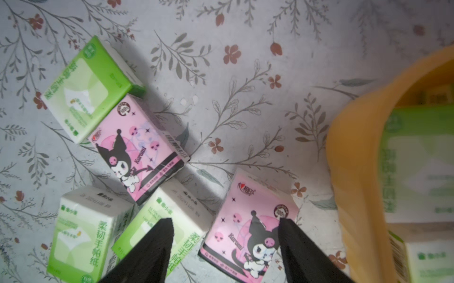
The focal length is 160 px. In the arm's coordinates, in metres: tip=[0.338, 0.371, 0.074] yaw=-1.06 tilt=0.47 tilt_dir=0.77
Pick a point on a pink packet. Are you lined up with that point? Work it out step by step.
Pink packet: pixel (247, 227)
Where the gripper would land: (231, 206)
Error right in the picture ≈ 0.014 m
Error up in the picture ≈ -0.015 m
Picture right, in the arm's axes = (cos(yaw), sin(yaw)) = (cos(-1.06), sin(-1.06)) = (0.489, -0.872)
Picture up, in the arm's axes = (-sin(yaw), cos(yaw)) = (0.872, 0.489)
Move = error right · picture right + error up · picture up = 0.014 · (0.489, -0.872) + (-0.015) · (0.872, 0.489) = (-0.006, -0.020) m
New position = tip + move = (0.338, 0.371) + (-0.006, -0.020) = (0.332, 0.351) m
Length of the move = √((-0.006)² + (-0.020)²) = 0.021 m
Lined up (within 0.02 m)? 0.021 ≥ 0.02, so no
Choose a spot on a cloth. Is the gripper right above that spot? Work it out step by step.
Cloth: pixel (246, 73)
Where the gripper would land: (231, 206)
Error right in the picture ≈ 0.010 m
Error up in the picture ≈ 0.107 m
Picture right, in the arm's axes = (cos(yaw), sin(yaw)) = (cos(-1.06), sin(-1.06)) = (0.489, -0.872)
Picture up, in the arm's axes = (-sin(yaw), cos(yaw)) = (0.872, 0.489)
Move = error right · picture right + error up · picture up = 0.010 · (0.489, -0.872) + 0.107 · (0.872, 0.489) = (0.098, 0.044) m
New position = tip + move = (0.338, 0.371) + (0.098, 0.044) = (0.436, 0.415) m
Length of the move = √(0.098² + 0.044²) = 0.107 m
Lined up (within 0.02 m)? 0.107 ≥ 0.02, so no
